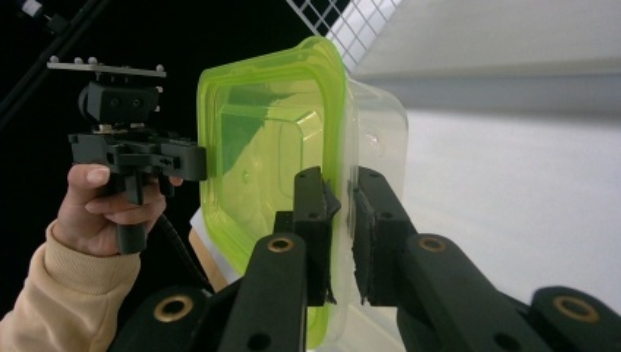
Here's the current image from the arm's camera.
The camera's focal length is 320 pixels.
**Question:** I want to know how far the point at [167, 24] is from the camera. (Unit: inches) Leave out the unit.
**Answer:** 40.0

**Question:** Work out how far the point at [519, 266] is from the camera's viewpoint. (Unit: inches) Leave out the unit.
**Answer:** 7.2

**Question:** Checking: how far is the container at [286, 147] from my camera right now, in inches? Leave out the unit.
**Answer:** 6.9

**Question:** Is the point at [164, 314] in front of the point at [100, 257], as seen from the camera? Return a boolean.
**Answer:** True

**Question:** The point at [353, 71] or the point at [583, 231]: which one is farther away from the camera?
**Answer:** point at [353, 71]

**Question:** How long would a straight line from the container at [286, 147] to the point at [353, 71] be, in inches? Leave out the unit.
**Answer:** 11.1

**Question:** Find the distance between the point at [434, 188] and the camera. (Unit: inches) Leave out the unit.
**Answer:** 9.9

